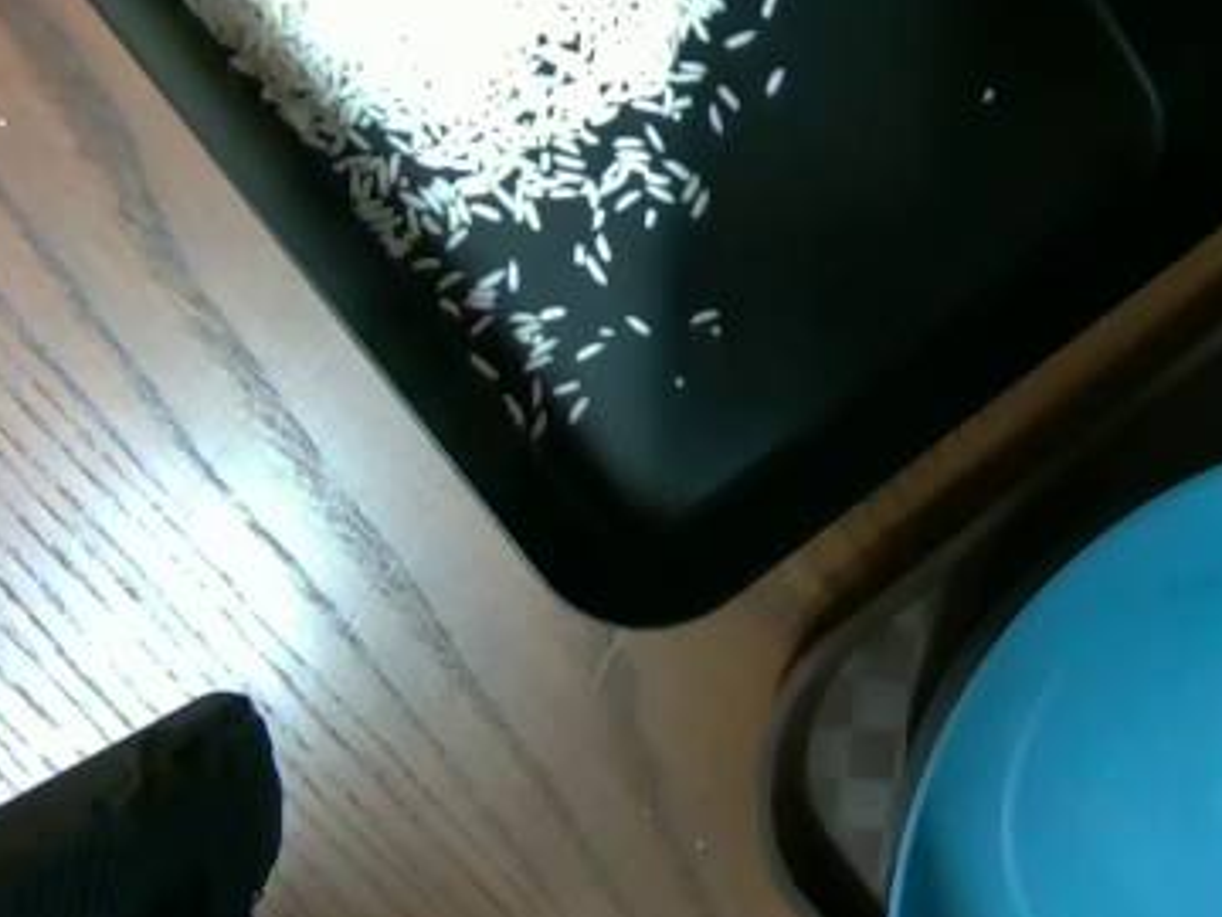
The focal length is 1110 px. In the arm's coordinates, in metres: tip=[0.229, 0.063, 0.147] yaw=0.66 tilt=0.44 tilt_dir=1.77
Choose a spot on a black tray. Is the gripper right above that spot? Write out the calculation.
Black tray: pixel (931, 225)
Going straight down, the gripper lands at: (634, 462)
Gap right in the image ≈ 0.067 m
Gap up in the image ≈ 0.054 m
Image right, in the arm's axes = (cos(yaw), sin(yaw)) = (cos(0.66), sin(0.66)) = (0.790, 0.613)
Image up, in the arm's axes = (-sin(yaw), cos(yaw)) = (-0.613, 0.790)
Move = gap right × image right + gap up × image up = 0.067 × (0.790, 0.613) + 0.054 × (-0.613, 0.790) = (0.020, 0.084) m
New position = tip + move = (0.229, 0.063) + (0.020, 0.084) = (0.249, 0.147) m
Length of the move = √(0.020² + 0.084²) = 0.086 m
Lined up (within 0.02 m)? 0.086 ≥ 0.02, so no
